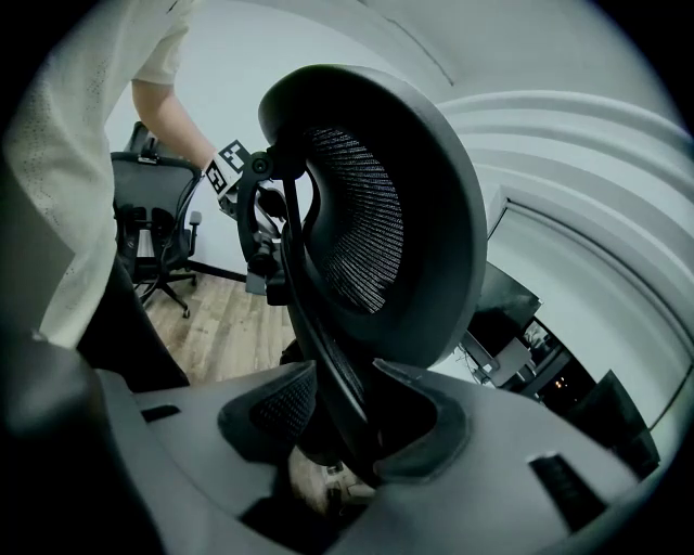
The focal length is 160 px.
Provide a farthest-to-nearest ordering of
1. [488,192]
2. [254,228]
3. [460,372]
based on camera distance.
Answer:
1. [488,192]
2. [460,372]
3. [254,228]

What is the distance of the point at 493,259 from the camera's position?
970 mm

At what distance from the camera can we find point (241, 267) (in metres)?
1.414

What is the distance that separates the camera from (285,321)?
55.01 inches

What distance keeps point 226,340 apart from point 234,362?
17.9 centimetres

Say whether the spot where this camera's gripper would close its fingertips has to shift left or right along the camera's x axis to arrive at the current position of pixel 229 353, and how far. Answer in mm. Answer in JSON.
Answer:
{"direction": "left", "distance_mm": 774}

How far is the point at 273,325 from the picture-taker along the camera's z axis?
1.288 meters

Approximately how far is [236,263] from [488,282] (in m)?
1.923

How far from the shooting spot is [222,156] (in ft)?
0.671

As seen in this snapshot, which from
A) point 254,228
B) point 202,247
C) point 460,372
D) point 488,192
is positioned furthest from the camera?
point 202,247

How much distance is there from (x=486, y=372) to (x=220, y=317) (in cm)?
172.1

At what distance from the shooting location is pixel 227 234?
121.3 cm

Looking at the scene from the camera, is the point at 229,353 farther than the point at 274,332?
No

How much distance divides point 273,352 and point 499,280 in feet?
4.869

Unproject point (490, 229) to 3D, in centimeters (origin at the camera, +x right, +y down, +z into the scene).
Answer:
(110.5, -38.0, 99.3)

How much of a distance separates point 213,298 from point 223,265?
0.369 m

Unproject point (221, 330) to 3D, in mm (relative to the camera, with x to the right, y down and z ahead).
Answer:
(-912, 376, 984)

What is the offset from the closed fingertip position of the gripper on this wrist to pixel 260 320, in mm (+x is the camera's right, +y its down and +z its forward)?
(-721, 300, 1150)

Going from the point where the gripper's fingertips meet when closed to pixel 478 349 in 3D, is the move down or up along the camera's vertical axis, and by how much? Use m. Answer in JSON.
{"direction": "down", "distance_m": 0.309}

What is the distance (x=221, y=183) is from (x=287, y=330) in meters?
1.299

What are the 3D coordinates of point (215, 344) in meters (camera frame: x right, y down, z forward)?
(-0.885, 0.441, 0.873)

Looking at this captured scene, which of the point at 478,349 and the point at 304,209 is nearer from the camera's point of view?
the point at 478,349

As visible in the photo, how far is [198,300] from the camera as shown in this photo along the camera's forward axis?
1049 mm

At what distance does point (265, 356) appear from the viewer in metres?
1.031

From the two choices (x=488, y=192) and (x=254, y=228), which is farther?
(x=488, y=192)

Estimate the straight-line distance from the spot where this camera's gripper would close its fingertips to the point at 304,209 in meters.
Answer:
1.373

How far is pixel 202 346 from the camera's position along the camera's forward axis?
80.6cm
